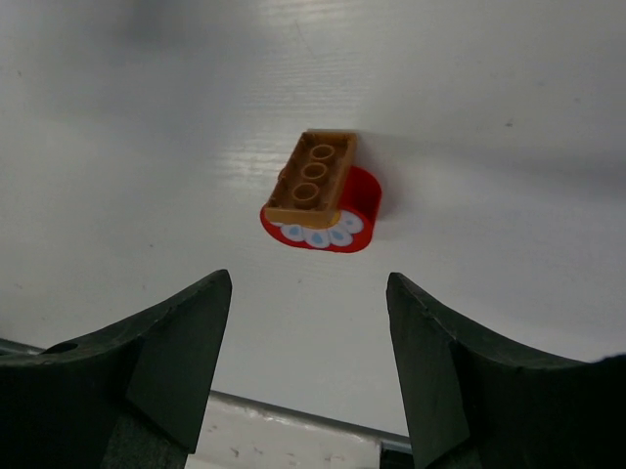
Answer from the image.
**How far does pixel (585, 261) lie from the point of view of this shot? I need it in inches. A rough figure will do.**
8

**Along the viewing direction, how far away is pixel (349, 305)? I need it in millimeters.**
269

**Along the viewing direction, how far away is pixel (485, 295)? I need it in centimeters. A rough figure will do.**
23

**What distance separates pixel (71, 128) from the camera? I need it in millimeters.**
273

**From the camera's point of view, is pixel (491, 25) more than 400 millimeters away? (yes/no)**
no

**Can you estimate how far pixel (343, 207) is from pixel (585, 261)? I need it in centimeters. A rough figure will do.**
14

